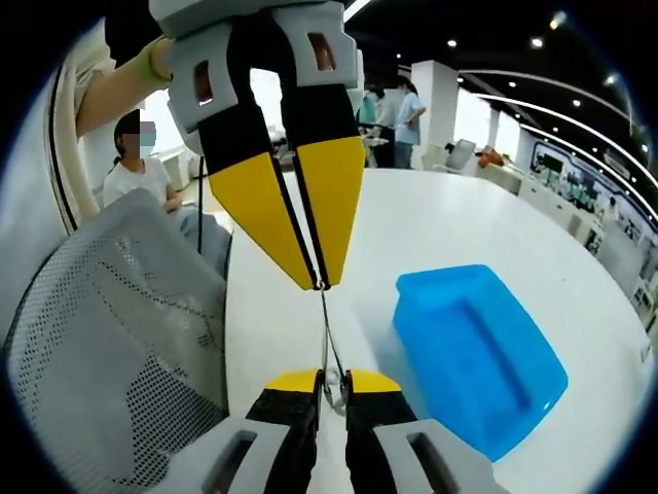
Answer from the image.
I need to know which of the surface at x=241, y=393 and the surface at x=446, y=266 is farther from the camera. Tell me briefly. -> Probably the surface at x=446, y=266.
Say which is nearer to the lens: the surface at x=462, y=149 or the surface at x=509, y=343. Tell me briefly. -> Pretty sure it's the surface at x=509, y=343.
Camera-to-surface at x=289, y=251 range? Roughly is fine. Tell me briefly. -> Around 6 centimeters.
